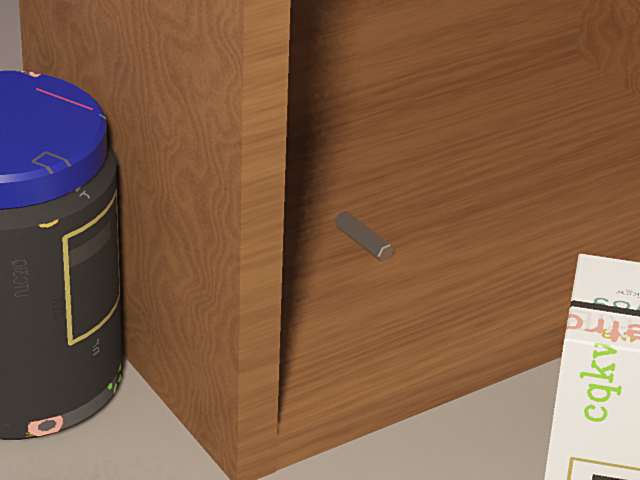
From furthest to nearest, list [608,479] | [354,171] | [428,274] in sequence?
1. [354,171]
2. [428,274]
3. [608,479]

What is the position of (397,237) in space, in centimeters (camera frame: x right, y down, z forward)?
(3.5, -0.1, 83.3)

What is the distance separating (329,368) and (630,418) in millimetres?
125

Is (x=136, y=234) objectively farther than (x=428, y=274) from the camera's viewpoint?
No

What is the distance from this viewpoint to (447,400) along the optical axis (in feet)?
2.518

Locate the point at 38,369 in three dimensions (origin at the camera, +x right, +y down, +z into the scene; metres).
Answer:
(-0.108, 0.050, 0.714)

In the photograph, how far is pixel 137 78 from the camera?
27.17 inches

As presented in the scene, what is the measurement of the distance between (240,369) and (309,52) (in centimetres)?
23.0

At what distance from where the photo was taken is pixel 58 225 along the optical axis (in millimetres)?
682

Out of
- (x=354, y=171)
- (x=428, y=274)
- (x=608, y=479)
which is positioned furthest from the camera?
(x=354, y=171)

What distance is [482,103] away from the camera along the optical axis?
3.054ft

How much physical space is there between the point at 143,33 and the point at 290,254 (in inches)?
6.84

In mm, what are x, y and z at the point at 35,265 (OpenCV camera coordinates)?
(-105, 9, 687)

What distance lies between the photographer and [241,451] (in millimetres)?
712

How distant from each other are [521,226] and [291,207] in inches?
4.11

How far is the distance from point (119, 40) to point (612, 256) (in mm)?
257

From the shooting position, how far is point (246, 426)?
0.706 m

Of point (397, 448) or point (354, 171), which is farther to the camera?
point (354, 171)

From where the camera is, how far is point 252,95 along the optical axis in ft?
2.043

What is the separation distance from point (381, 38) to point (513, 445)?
9.27 inches

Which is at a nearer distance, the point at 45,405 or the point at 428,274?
the point at 45,405

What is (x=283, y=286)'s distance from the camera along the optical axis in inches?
31.49

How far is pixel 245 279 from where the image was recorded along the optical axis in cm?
66.6
